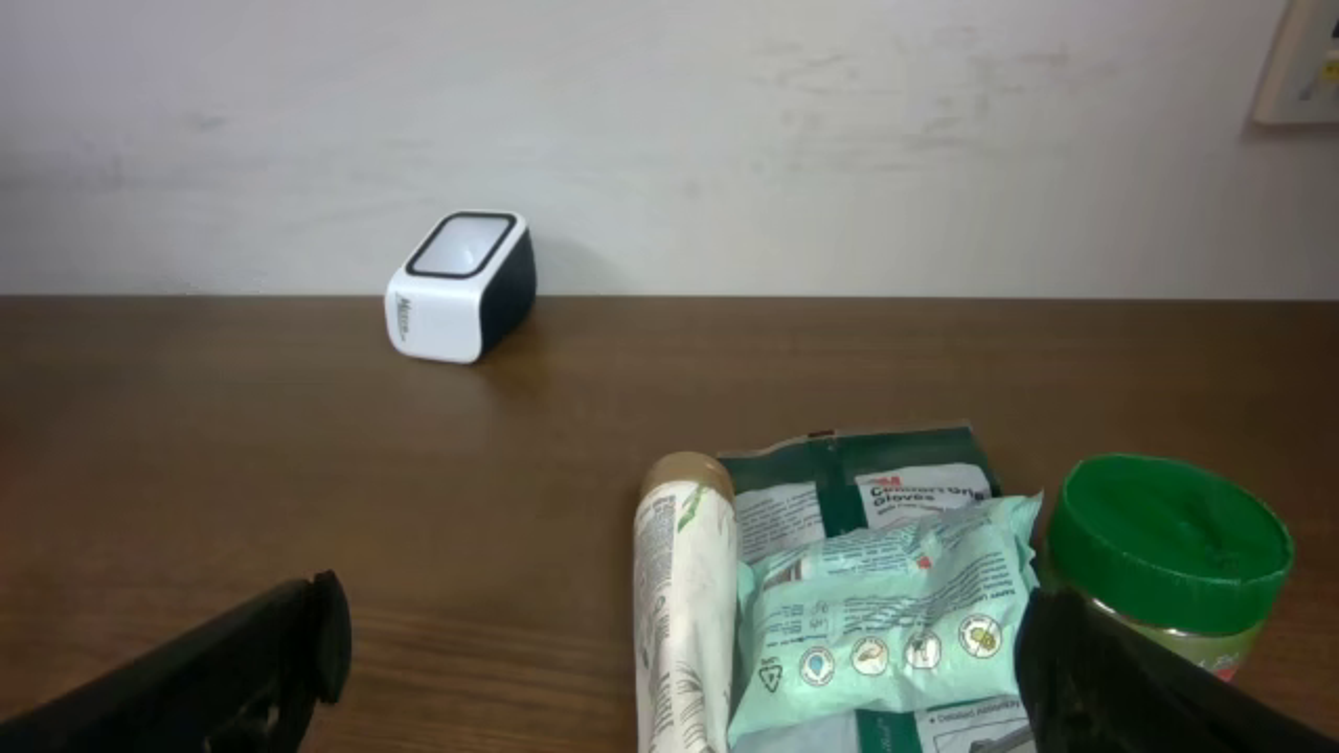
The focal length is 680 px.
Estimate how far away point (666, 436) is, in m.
0.435
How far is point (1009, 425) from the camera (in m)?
0.423
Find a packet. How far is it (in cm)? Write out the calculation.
Location: (881, 609)
Endpoints: (869, 532), (900, 709)
Size in pixels = √((900 - 869)² + (709 - 532)²) = 180 px
Physical size ≈ 6.8 cm
Distance from the camera = focal length · physical size / size in pixels = 680 · 6.8 / 180 = 25.7 cm
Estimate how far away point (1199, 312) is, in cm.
54.3
